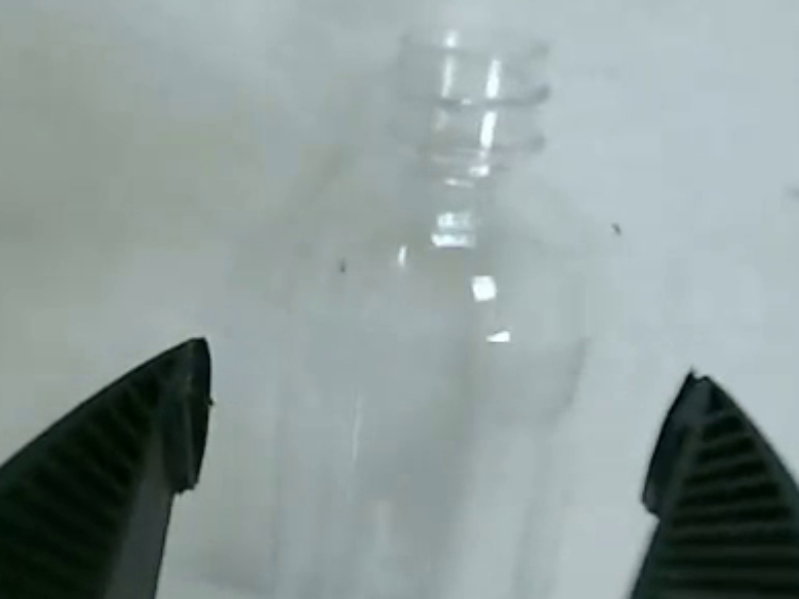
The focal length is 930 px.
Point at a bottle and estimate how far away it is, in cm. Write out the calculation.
Location: (437, 307)
Endpoints: (280, 396), (566, 405)
Apparent size = √((566 - 280)² + (405 - 396)²) = 286 px
True size ≈ 4.9 cm
Depth = focal length × true size / apparent size = 930 × 4.9 / 286 = 15.9 cm
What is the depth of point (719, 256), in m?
0.15
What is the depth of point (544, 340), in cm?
15.4
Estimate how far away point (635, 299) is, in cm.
15.2
